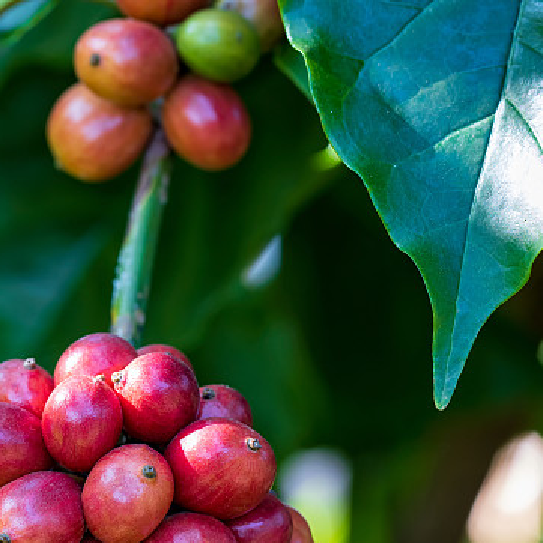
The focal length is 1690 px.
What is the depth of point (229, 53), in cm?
25.6
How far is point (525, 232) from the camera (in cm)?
20.8
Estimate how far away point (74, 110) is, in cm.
26.5
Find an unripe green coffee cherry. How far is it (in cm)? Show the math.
Location: (218, 44)
Endpoints: (176, 30), (259, 57)
Apparent size = √((259 − 176)² + (57 − 30)²) = 87 px
Real size ≈ 1.3 cm
Depth = focal length × real size / apparent size = 1690 × 1.3 / 87 = 25.3 cm
